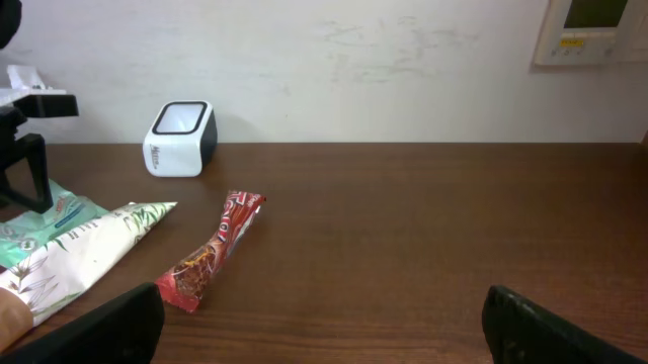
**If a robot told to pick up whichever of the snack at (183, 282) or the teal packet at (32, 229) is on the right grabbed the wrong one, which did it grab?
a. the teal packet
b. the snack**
a. the teal packet

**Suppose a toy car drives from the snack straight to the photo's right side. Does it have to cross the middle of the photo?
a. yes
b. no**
a. yes

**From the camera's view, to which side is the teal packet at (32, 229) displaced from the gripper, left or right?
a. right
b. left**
b. left

